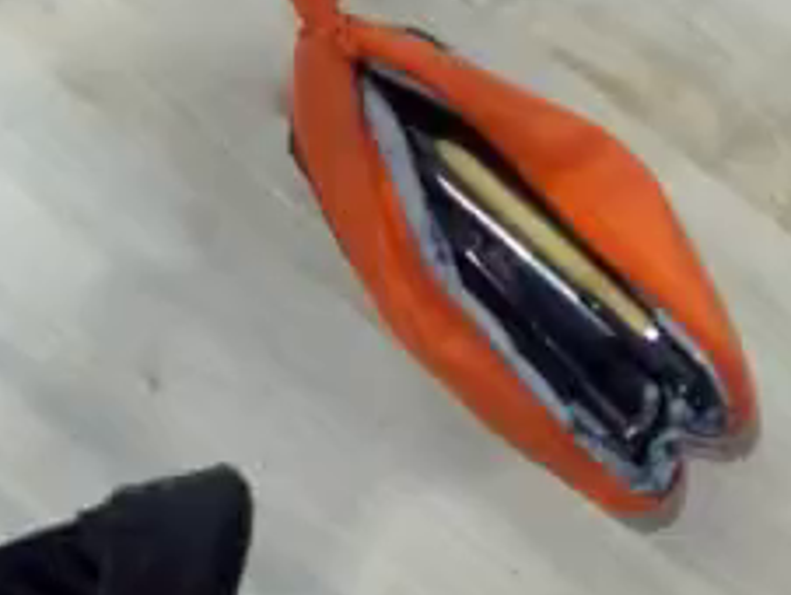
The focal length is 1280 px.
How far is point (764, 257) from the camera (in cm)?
52.9
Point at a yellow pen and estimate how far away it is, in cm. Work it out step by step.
Location: (547, 236)
Opposite edges: (434, 139), (657, 336)
Span in pixels = sqrt((657 - 434)**2 + (336 - 139)**2) = 298 px
Physical span ~ 11.0 cm
Distance = focal length * physical span / span in pixels = 1280 * 11.0 / 298 = 47.2 cm
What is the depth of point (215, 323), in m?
0.535
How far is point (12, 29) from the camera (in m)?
0.557
